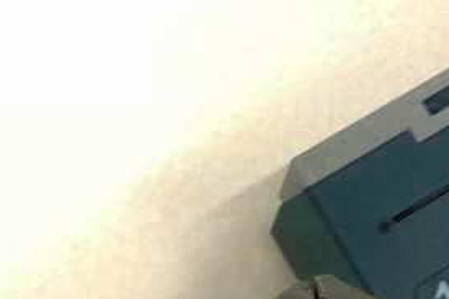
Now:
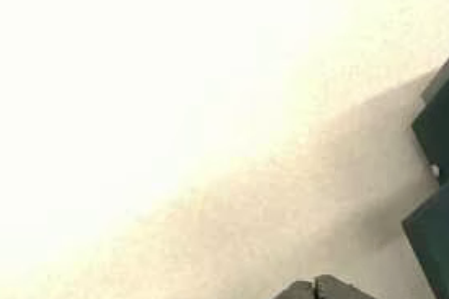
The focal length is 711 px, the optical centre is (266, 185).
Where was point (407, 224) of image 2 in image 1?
out of view
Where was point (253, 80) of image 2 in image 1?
[94, 196]
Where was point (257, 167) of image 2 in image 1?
[107, 295]
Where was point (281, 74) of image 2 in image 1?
[125, 184]
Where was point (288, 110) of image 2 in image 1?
[136, 225]
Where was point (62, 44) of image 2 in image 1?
out of view
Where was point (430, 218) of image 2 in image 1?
out of view
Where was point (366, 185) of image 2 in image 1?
out of view
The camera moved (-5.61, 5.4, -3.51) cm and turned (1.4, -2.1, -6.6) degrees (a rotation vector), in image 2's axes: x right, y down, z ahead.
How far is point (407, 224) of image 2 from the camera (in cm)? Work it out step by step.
Match in image 1: out of view, so can't triangulate
Estimated depth ~ 24.6 cm
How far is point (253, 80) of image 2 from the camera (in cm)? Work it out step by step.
Match in image 1: (94, 196)
Lens distortion: small
Corrected for the turn = (94, 196) rotated by (-1.4, 2.1, 6.6) degrees = (120, 195)
Shift in x = 120 - 253 = -133 px
Pixels from centre = 120 - 266 = -146 px
Depth = (focal length * move right - pixels from centre * move ahead) / shift = (711 * (-5.61) - (-146) * (-3.51)) / (-133) = (-3988.71 - 512.46) / (-133) = -4501.17 / (-133) = 33.8 cm
